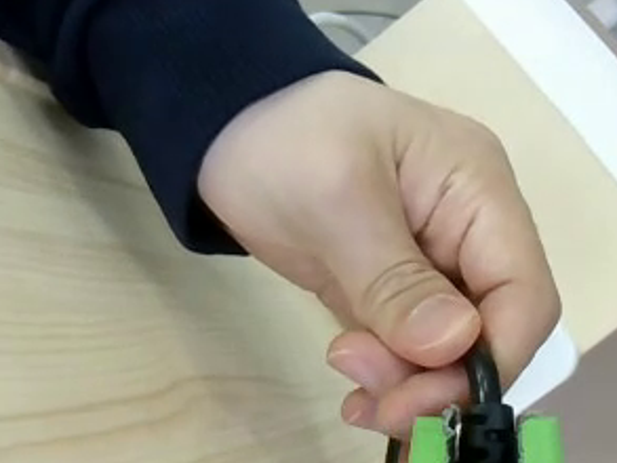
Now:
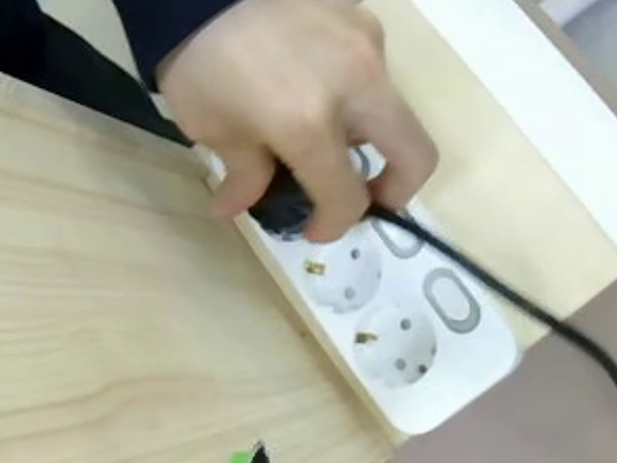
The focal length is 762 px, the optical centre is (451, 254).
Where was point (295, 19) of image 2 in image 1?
moved
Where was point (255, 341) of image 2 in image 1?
[313, 344]
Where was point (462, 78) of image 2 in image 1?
[519, 83]
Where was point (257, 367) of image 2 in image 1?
[316, 370]
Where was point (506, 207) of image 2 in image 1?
[564, 212]
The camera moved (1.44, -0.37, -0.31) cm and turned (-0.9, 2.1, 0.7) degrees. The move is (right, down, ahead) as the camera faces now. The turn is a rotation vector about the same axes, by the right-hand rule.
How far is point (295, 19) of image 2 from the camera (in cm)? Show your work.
In image 1: it moved, so can't triangulate
Depth by eye ≈ 25.9 cm
